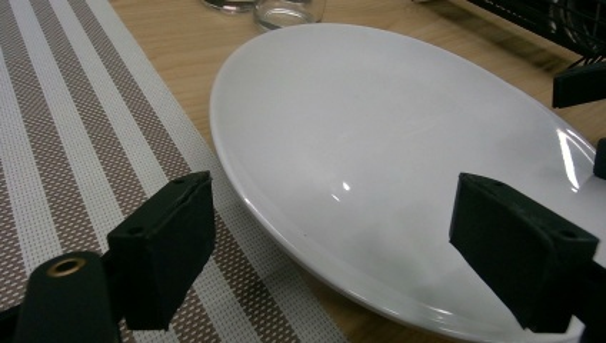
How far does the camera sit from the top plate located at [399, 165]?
0.171 m

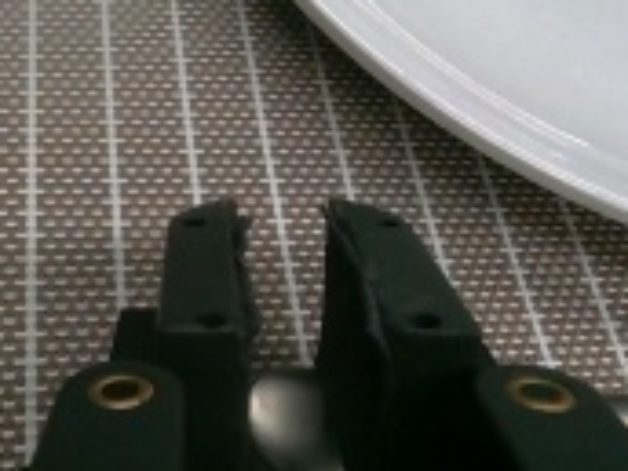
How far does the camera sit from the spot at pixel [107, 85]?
0.131 m

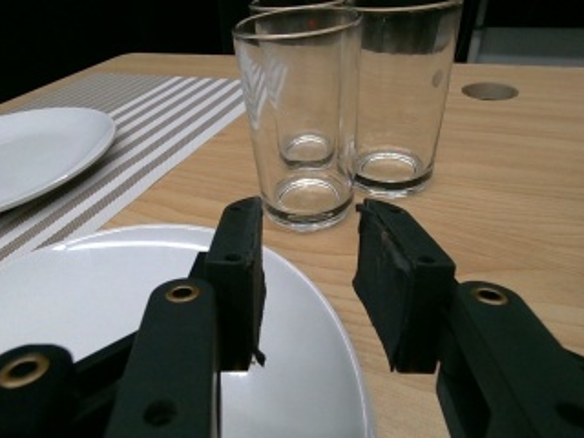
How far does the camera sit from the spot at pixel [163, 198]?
0.277 m

